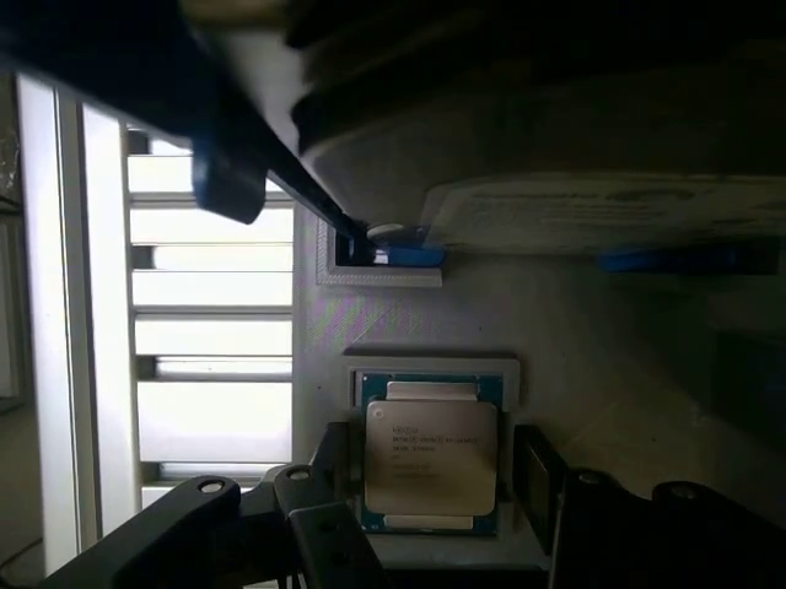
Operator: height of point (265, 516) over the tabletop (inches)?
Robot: around 3 in
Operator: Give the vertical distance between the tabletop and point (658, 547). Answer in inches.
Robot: around 3 in
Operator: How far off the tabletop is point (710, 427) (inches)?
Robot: around 0 in
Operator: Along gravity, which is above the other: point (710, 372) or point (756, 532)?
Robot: point (756, 532)
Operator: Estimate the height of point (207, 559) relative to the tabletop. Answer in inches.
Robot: around 3 in
